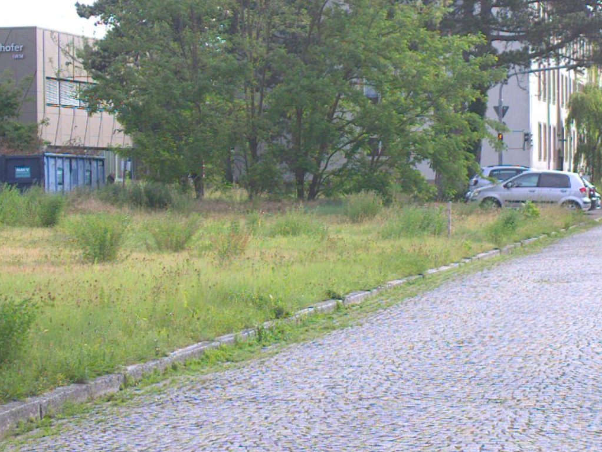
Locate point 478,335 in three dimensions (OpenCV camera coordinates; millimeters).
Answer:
(1620, 993, 18472)

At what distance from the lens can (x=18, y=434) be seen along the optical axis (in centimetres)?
1265

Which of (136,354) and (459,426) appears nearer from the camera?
(459,426)

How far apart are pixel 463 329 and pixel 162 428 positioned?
7.65m

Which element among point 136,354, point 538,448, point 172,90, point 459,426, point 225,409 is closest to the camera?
point 538,448

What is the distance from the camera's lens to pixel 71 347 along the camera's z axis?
50.5 ft

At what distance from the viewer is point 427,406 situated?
1318 cm

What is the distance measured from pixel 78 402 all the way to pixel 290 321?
262 inches

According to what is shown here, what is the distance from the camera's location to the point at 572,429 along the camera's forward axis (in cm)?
1183

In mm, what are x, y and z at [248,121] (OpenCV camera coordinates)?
(-1551, -3090, 60148)

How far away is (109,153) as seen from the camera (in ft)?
202

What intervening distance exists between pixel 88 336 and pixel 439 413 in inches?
163

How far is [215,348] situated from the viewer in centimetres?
1753

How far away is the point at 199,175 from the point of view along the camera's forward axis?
64.5 meters

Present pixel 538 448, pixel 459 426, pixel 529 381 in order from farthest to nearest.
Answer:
pixel 529 381
pixel 459 426
pixel 538 448

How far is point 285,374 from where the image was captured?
15622mm

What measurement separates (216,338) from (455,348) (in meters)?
2.20

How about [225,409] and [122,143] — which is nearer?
[225,409]

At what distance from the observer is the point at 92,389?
46.8 ft

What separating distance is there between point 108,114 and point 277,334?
4492 cm

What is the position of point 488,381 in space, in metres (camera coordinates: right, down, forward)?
(1.35, 1.10, 14.57)

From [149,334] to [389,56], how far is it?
43.6 m

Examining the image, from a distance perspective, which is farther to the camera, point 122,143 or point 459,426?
point 122,143
